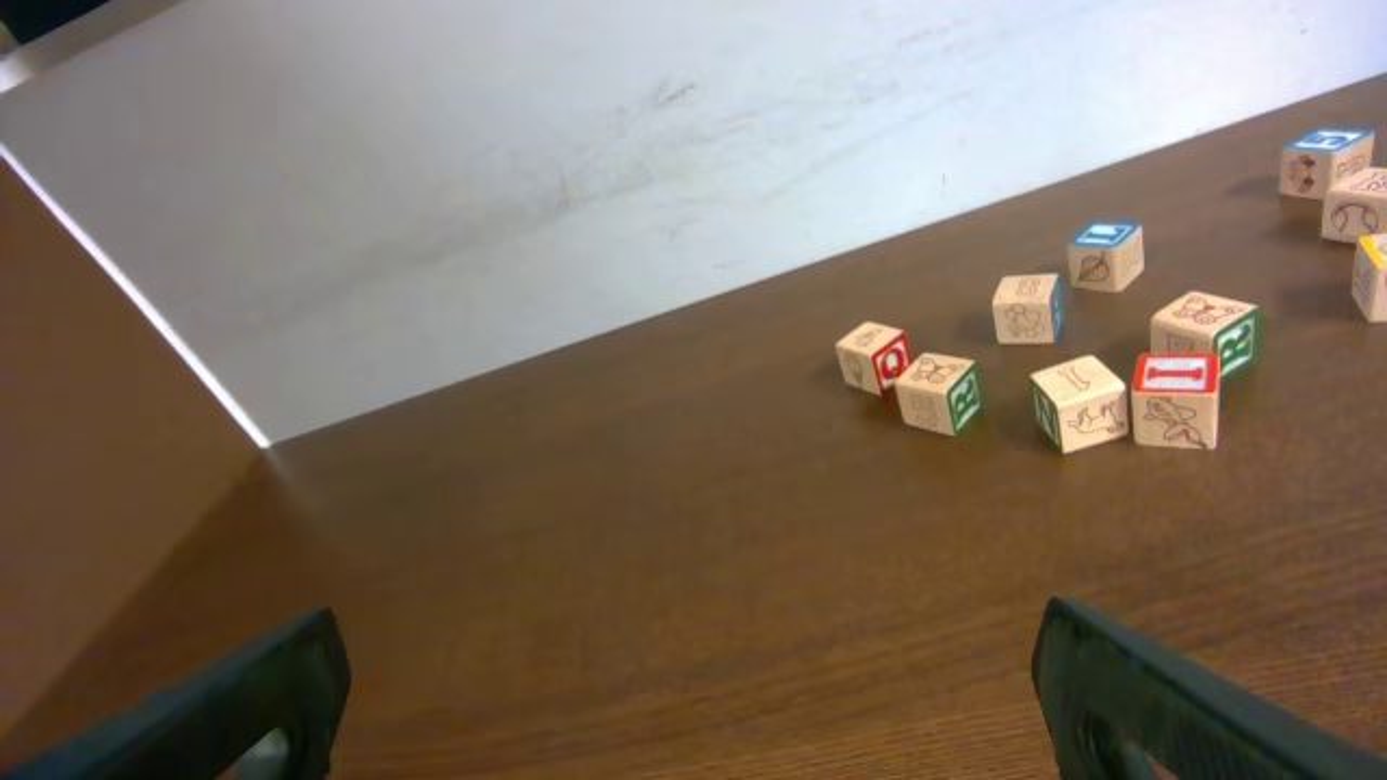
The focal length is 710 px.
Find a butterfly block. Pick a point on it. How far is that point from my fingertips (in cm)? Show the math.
Where the fingertips would meet: at (688, 641), depth ≈ 9.5 cm
Butterfly block: at (1076, 388), depth ≈ 31.8 cm
Ahead = object depth − fingertip depth = 31.8 − 9.5 = 22.3 cm
Right of the fingertips ≈ 17.3 cm
Down from the fingertips ≈ -3.5 cm
Total distance = √(ahead² + right² + down²) = √(22.3² + 17.3² + (-3.5)²) = 28.4 cm
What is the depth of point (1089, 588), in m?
0.269
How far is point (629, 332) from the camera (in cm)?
63.1
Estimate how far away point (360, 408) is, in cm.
69.8
